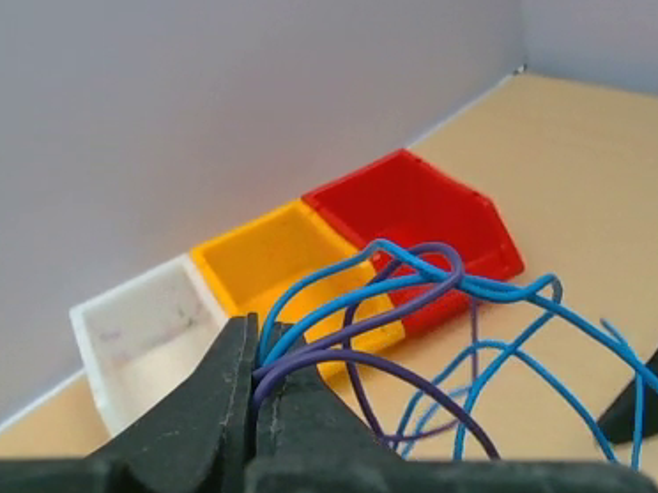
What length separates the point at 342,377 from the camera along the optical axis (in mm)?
571

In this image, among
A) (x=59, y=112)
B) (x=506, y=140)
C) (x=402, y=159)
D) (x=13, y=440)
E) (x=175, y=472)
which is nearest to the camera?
(x=175, y=472)

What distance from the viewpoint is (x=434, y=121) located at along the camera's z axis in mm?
882

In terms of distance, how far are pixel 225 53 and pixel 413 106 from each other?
276 millimetres

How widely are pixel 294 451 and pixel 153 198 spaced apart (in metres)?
0.609

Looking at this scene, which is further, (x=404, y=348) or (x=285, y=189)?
(x=285, y=189)

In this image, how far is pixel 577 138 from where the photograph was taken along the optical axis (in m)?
0.785

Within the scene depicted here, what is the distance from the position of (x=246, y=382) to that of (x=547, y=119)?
0.800 m

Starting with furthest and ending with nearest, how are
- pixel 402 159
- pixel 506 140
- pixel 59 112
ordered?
pixel 506 140
pixel 402 159
pixel 59 112

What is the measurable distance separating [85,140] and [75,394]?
9.46 inches

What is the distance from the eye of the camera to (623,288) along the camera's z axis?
1.930 feet

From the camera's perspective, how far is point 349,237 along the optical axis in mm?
600

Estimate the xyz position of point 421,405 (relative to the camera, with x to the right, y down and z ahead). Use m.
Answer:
(0.072, 0.123, 0.539)

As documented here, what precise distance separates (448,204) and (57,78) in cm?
36.0

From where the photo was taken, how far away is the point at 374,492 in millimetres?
32

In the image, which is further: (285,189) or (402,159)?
(285,189)

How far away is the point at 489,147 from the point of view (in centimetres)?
81.6

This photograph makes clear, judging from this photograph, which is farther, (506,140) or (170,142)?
(506,140)

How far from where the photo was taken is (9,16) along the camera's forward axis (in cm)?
52.6

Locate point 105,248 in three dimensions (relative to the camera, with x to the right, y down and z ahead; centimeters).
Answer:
(-21.2, 0.2, 64.5)

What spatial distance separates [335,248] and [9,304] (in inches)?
11.60

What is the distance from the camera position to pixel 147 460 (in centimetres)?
7.4

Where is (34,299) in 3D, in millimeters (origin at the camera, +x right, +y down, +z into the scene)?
(-269, 48, 616)
